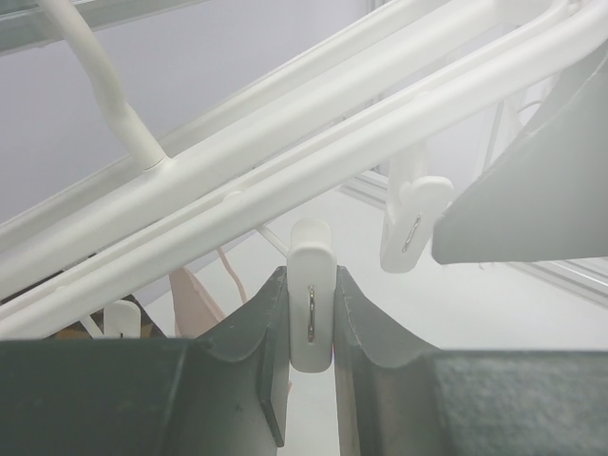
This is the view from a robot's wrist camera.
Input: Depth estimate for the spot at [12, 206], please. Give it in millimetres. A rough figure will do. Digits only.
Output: 444
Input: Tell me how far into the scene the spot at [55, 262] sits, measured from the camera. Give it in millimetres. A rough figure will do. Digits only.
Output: 161
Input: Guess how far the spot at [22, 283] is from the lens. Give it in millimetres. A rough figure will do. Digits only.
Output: 164
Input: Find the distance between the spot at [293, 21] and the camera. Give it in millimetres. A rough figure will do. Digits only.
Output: 626
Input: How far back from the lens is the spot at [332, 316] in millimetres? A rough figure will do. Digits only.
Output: 118
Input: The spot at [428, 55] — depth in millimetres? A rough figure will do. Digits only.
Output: 141
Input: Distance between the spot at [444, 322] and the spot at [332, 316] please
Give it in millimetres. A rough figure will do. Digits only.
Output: 508
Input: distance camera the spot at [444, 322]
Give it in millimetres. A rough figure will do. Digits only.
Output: 569
